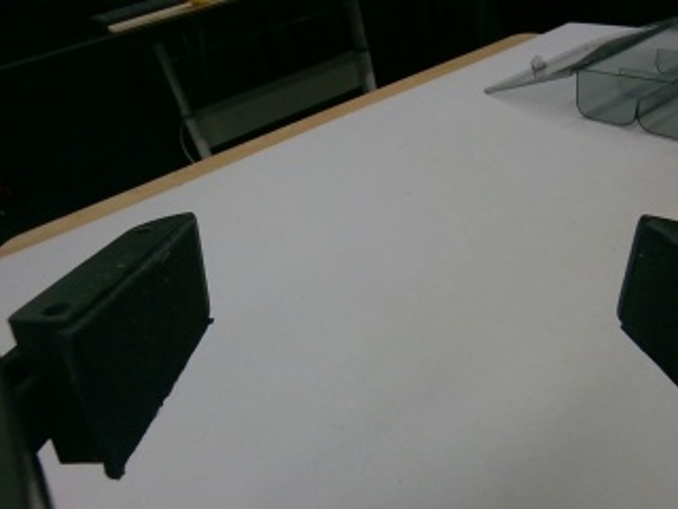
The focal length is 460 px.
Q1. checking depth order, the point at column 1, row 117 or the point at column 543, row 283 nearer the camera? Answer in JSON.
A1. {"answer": "point at column 543, row 283"}

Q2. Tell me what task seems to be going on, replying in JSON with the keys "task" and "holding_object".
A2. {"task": "possibly moving toward or away from an open clear container on the table, though the exact task is unclear", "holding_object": false}

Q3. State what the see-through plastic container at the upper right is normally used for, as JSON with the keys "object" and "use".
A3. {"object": "clear plastic container", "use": "storing and sorting small items"}

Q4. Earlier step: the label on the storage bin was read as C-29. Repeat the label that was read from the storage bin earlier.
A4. It was C-29.

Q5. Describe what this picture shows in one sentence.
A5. Two dark gripper fingers are spread apart over a white-covered table, with an open clear plastic container near the table's far edge at the upper right.

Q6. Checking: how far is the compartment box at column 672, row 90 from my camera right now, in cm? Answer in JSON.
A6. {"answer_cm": 33.1}

